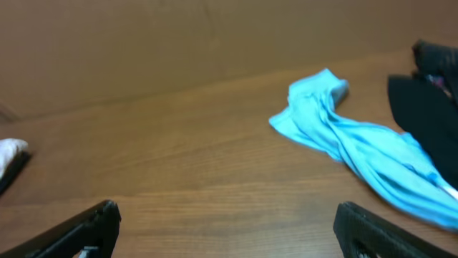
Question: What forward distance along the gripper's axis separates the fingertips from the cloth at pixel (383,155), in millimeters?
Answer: 238 mm

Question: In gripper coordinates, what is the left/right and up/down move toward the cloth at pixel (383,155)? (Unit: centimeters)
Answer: right: 24.2 cm and down: 11.6 cm

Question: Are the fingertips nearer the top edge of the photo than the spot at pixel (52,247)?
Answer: yes

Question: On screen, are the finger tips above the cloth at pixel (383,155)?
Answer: no

